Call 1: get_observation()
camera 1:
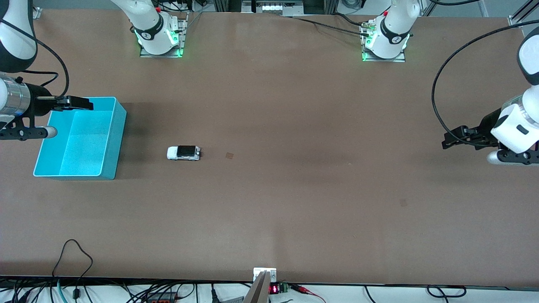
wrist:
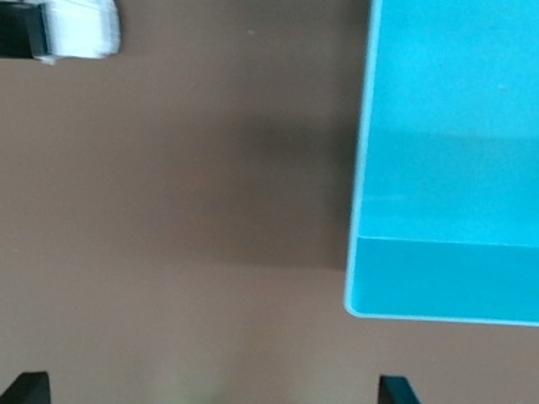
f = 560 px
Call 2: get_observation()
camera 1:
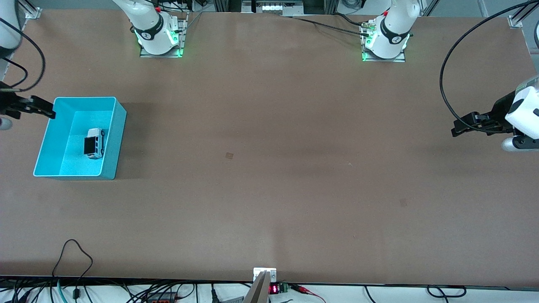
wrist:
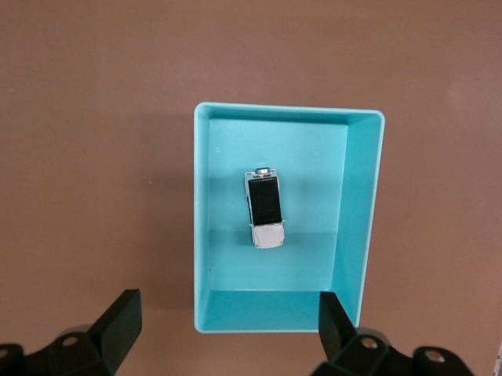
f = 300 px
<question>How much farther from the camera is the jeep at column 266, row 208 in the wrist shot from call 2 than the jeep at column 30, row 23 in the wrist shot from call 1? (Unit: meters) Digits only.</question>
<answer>0.076</answer>
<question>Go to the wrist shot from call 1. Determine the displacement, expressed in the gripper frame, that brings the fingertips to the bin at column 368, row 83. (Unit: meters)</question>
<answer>right: 0.084, up: 0.103, forward: 0.204</answer>
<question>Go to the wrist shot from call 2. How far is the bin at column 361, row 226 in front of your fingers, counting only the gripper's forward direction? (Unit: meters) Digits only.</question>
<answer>0.267</answer>
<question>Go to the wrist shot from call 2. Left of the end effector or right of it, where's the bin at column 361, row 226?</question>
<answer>right</answer>
